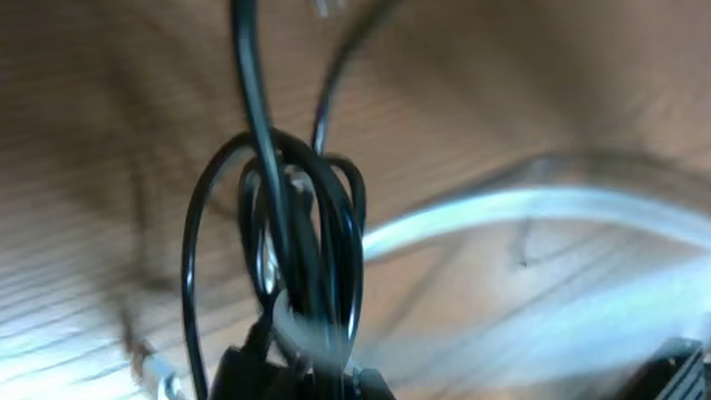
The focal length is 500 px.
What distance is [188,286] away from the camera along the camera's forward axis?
0.602 ft

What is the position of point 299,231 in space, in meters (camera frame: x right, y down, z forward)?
(-0.011, 0.007, 0.102)

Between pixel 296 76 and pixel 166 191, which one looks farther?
pixel 296 76

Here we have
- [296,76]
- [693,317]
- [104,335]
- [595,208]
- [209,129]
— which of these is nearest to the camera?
[104,335]

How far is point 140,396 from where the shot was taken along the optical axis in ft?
0.58

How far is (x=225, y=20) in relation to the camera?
0.19 m

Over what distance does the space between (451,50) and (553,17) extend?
101 millimetres

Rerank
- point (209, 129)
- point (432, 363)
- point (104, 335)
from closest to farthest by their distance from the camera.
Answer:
point (104, 335) < point (209, 129) < point (432, 363)

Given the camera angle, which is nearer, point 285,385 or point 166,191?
point 285,385

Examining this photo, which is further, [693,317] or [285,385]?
[693,317]

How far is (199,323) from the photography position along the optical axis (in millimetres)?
188

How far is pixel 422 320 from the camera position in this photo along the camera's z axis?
26.5 centimetres

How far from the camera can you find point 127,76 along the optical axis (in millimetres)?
169

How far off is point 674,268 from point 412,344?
33.7 centimetres

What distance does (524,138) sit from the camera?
1.027 ft

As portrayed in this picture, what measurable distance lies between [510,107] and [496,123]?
16mm

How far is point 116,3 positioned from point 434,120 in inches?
6.14

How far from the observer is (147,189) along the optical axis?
6.87 inches

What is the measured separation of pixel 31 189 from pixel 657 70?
450mm

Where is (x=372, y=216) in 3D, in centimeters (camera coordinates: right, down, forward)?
(0.8, 0.8, 24.0)

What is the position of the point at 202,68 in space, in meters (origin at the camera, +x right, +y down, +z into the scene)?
(-0.057, -0.048, 0.185)

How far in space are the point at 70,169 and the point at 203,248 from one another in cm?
5.4

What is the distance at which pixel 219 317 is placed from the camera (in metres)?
0.19
